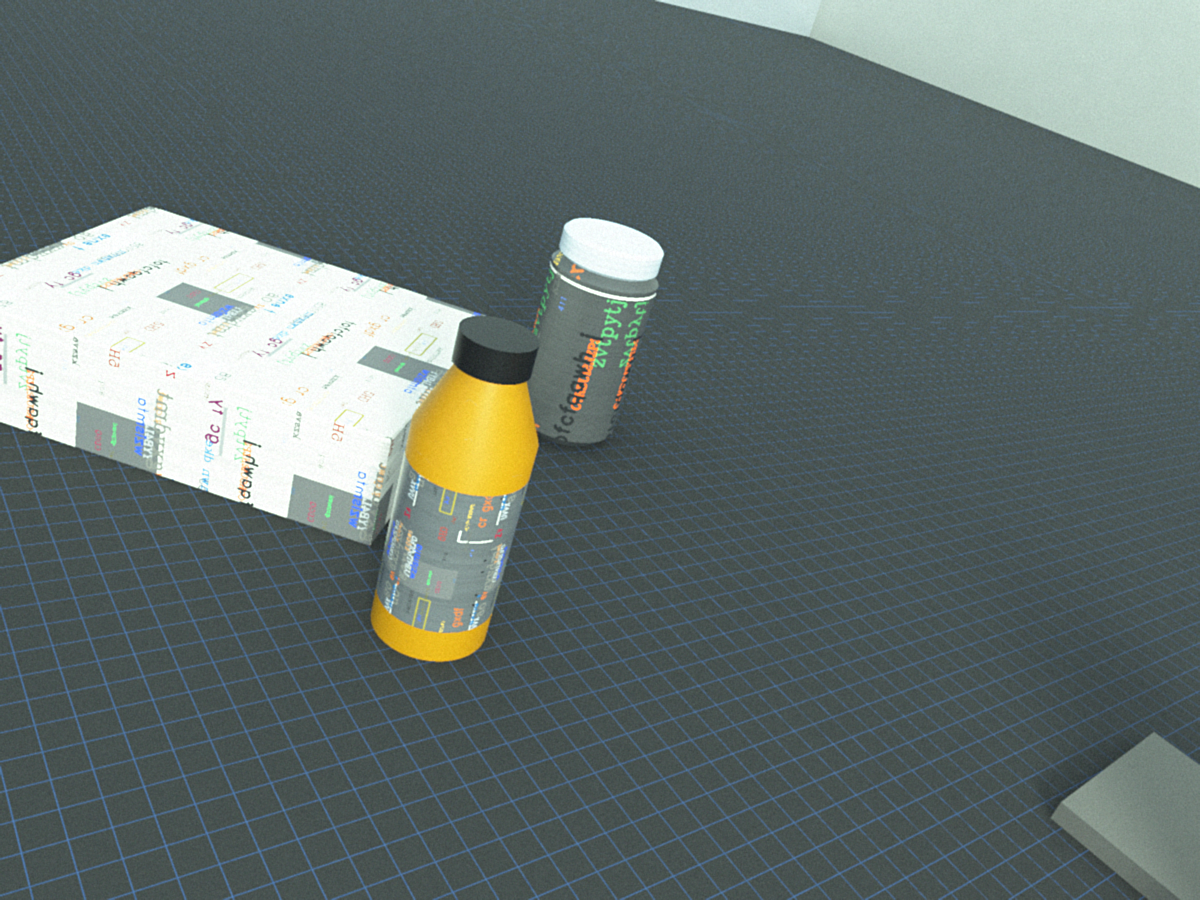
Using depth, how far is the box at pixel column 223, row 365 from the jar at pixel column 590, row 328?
195 millimetres
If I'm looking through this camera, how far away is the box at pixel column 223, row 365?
465 millimetres
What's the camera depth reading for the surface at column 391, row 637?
417 millimetres
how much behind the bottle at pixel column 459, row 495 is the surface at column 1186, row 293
1169 millimetres
